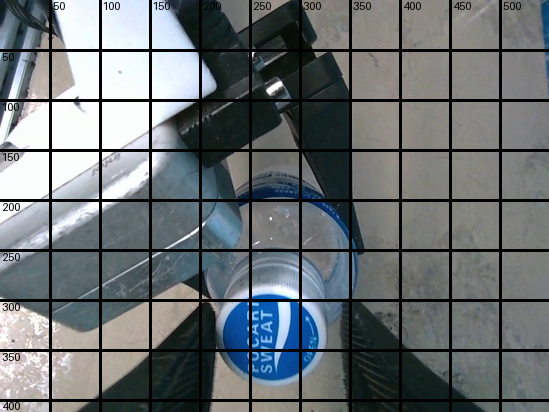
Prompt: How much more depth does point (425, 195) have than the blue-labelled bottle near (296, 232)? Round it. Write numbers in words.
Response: Thirty-one centimetres

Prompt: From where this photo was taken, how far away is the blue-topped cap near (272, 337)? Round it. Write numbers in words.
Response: Eight centimetres

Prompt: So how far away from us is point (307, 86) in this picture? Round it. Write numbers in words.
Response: Eleven centimetres

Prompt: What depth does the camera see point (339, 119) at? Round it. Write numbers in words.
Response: Eleven centimetres

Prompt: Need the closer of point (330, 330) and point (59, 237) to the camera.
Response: Point (59, 237)

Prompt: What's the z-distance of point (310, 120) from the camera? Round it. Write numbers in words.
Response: Eleven centimetres

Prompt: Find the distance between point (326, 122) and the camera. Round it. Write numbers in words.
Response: Eleven centimetres

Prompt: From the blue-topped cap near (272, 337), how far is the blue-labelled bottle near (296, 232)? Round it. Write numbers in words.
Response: Five centimetres

